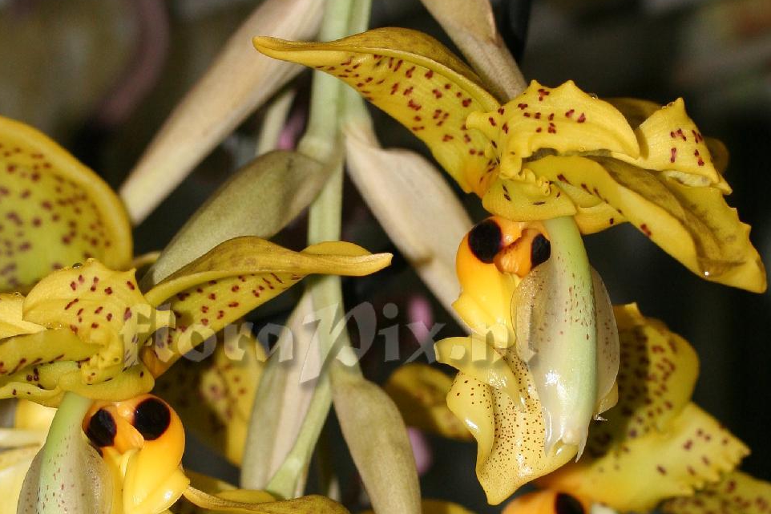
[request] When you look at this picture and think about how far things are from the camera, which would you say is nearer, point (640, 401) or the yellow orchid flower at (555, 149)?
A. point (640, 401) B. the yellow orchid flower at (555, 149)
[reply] B. the yellow orchid flower at (555, 149)
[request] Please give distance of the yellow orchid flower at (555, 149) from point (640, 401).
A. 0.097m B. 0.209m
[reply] A. 0.097m
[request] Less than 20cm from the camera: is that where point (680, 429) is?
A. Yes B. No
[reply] B. No
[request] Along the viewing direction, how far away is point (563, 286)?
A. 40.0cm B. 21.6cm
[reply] A. 40.0cm
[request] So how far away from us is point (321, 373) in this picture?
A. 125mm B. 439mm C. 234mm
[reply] B. 439mm
